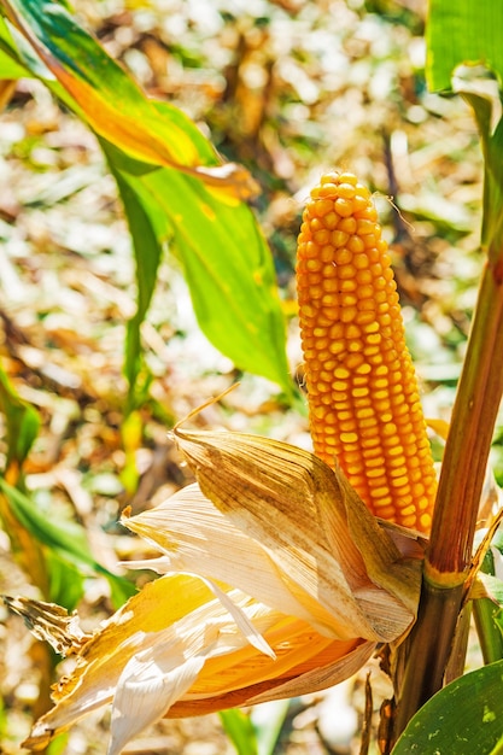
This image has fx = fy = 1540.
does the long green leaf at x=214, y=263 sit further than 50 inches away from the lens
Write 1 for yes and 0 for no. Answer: 0
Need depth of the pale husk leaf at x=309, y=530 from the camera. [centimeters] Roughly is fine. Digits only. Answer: 65
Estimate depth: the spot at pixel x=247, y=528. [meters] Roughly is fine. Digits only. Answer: 0.64
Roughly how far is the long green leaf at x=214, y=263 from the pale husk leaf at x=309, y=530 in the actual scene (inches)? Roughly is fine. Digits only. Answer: 11
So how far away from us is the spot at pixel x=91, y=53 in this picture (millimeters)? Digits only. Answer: 752
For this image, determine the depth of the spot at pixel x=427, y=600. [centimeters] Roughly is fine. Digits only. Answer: 65
